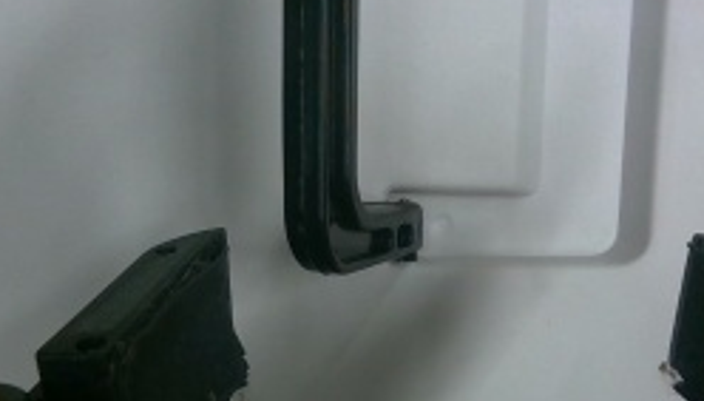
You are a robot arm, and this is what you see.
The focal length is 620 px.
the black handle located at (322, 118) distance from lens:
0.08 metres
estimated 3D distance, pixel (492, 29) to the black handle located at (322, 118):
0.07 metres
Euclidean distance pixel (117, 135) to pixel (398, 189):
0.06 metres
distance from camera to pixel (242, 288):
0.13 metres
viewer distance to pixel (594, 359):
0.14 metres
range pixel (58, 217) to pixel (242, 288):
0.04 metres
